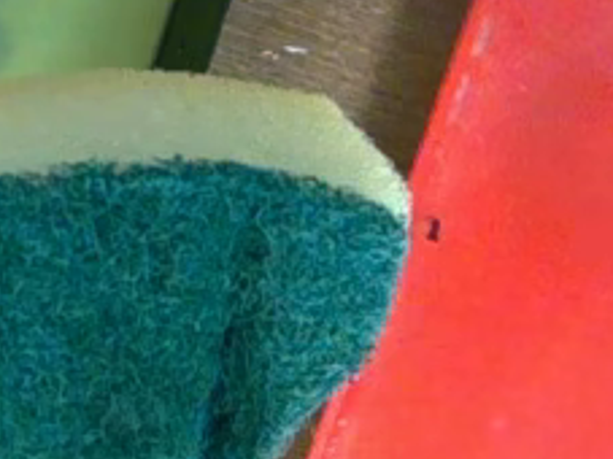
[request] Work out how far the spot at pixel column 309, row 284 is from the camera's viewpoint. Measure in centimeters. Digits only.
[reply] 7.2
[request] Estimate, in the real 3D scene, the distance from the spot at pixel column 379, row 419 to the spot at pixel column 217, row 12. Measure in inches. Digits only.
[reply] 5.5
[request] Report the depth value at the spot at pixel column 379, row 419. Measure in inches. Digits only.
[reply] 11.5
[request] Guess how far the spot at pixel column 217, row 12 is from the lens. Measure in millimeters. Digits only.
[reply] 230
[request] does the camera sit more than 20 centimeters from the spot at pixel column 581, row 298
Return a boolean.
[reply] true
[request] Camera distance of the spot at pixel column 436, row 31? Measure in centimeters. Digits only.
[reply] 28.7
